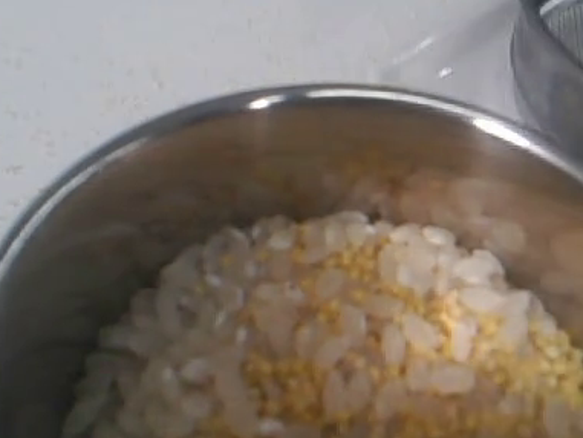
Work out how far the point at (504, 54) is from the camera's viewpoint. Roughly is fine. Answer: Roughly 0.33 metres.
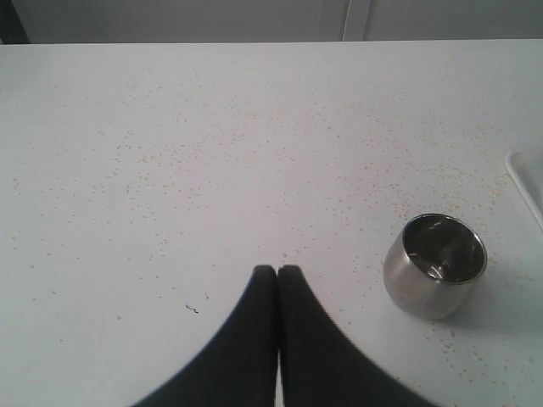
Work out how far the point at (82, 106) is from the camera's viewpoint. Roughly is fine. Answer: Roughly 0.56 metres.
